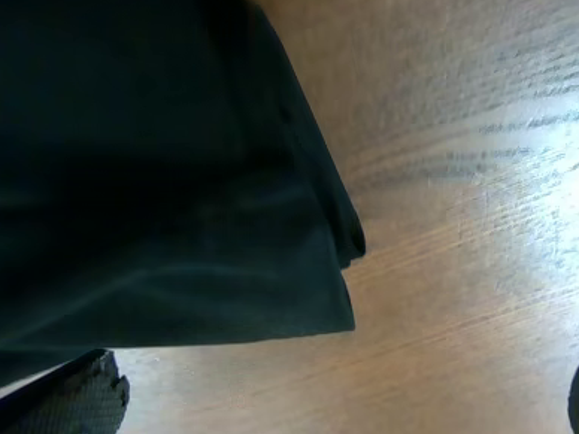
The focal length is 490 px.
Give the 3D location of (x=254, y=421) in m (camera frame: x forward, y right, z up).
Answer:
(0.251, -0.017, -0.103)

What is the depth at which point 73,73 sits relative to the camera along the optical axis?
150mm

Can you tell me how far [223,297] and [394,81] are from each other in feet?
0.334

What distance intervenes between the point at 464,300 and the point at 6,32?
18.8 cm

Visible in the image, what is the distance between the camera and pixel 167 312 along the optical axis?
0.640ft

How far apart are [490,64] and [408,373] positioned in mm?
149

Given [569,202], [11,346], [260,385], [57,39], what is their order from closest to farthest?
1. [57,39]
2. [569,202]
3. [11,346]
4. [260,385]

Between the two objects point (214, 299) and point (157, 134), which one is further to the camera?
point (214, 299)

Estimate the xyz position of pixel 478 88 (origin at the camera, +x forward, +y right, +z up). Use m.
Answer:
(0.151, 0.062, 0.042)

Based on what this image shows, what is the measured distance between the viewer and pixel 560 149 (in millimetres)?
162

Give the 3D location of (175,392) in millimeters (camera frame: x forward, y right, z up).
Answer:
(240, -53, -83)

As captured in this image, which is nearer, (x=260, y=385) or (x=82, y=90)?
(x=82, y=90)

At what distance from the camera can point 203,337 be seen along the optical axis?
8.03 inches

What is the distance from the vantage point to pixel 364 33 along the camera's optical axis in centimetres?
14.3

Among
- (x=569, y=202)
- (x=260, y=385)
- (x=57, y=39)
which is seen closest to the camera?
(x=57, y=39)

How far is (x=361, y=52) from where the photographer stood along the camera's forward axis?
147 mm

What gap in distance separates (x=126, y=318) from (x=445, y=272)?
127mm

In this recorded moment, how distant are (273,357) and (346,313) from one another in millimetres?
47

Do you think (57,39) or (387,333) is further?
(387,333)

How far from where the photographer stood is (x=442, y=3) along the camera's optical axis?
137 millimetres

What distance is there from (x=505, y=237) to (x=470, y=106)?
0.195ft

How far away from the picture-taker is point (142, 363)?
22.9 centimetres

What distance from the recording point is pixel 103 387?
94mm
